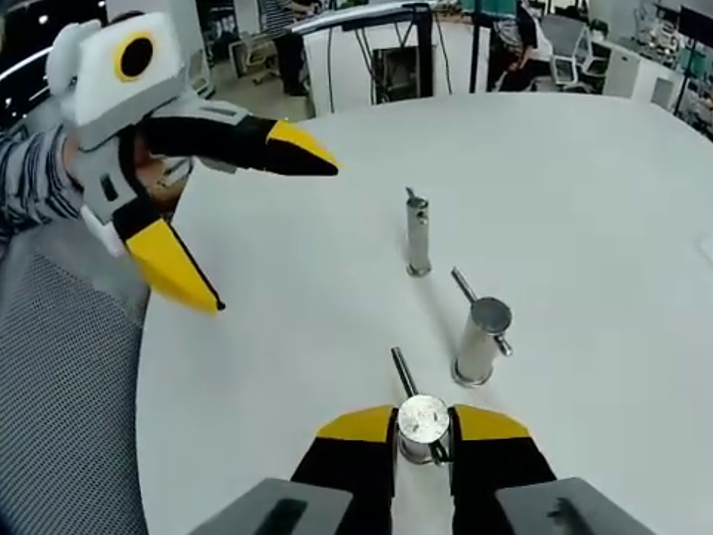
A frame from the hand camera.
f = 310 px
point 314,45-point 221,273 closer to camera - Point 221,273
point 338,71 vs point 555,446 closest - Point 555,446
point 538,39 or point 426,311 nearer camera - Point 426,311
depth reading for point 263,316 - 22.8 cm
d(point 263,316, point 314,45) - 184.5 cm
